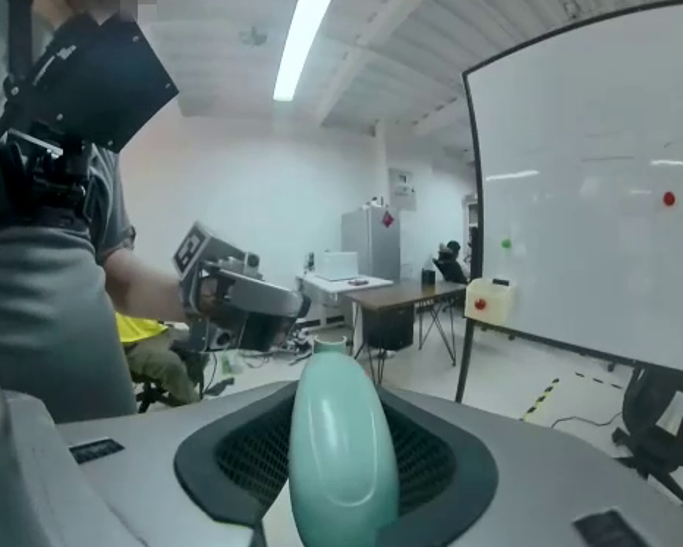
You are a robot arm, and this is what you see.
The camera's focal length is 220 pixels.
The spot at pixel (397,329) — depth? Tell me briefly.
The spot at pixel (397,329) has a depth from the camera of 263.0 cm.

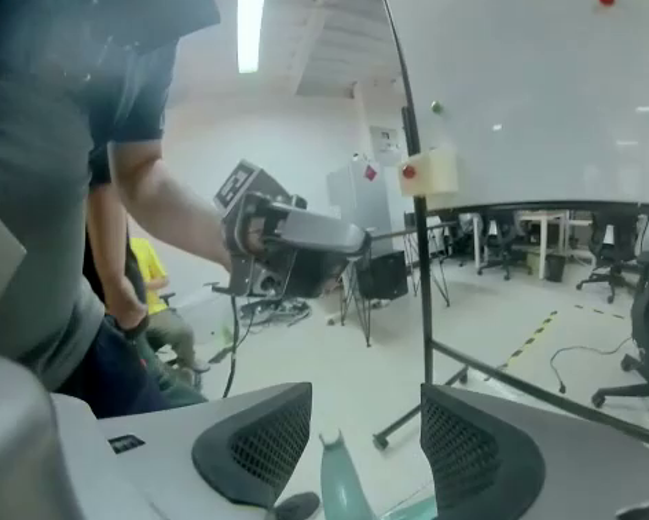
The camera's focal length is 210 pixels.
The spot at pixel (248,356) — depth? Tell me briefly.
The spot at pixel (248,356) has a depth from the camera of 186.1 cm.

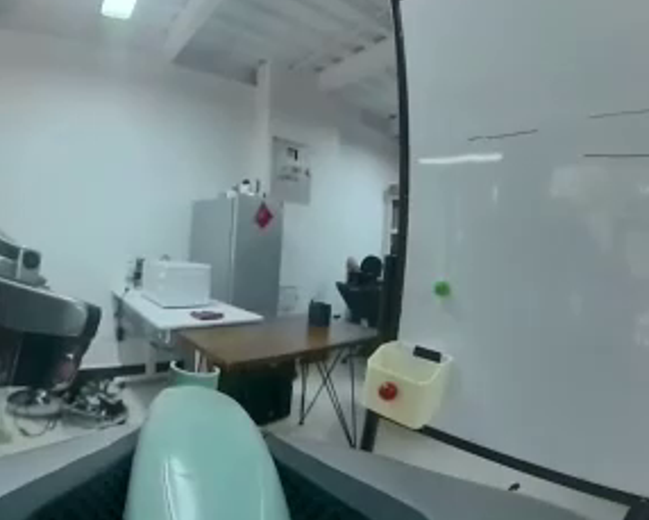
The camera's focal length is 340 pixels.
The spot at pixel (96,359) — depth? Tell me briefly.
The spot at pixel (96,359) has a depth from the camera of 262.6 cm.

